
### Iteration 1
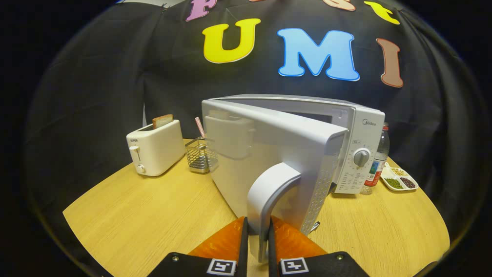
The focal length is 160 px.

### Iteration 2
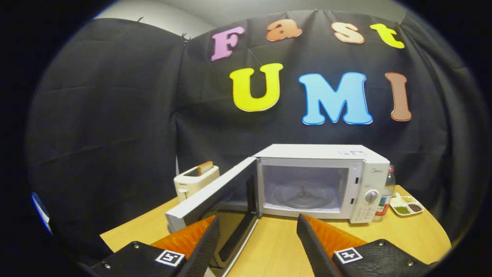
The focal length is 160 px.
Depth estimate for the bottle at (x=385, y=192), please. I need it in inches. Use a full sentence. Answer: The depth of the bottle at (x=385, y=192) is 11.7 in.
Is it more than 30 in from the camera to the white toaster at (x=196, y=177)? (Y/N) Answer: N
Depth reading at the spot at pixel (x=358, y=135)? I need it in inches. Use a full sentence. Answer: The image puts the spot at pixel (x=358, y=135) at a depth of 23.7 in.
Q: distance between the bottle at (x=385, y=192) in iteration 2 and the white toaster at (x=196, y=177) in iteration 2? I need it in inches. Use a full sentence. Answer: In the real scene, the bottle at (x=385, y=192) in iteration 2 and the white toaster at (x=196, y=177) in iteration 2 are separated by 24.1 in, point to point.
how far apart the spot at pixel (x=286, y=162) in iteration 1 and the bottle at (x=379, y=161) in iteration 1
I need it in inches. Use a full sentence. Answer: Going straight from the spot at pixel (x=286, y=162) in iteration 1 to the bottle at (x=379, y=161) in iteration 1 covers 12.6 in.
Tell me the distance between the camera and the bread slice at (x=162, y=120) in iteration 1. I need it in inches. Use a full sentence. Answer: The bread slice at (x=162, y=120) in iteration 1 appears at a camera distance of 19.4 in.
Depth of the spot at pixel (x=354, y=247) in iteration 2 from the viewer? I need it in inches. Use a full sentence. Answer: The range from the camera to the spot at pixel (x=354, y=247) in iteration 2 is 2.2 in.
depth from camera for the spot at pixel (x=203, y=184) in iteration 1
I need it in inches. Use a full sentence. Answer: The spot at pixel (x=203, y=184) in iteration 1 sits 16.3 in from the camera.
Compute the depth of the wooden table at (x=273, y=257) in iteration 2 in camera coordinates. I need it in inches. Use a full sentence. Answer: The depth of the wooden table at (x=273, y=257) in iteration 2 is 10.8 in.
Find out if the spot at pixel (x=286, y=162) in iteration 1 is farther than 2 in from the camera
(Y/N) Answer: Y
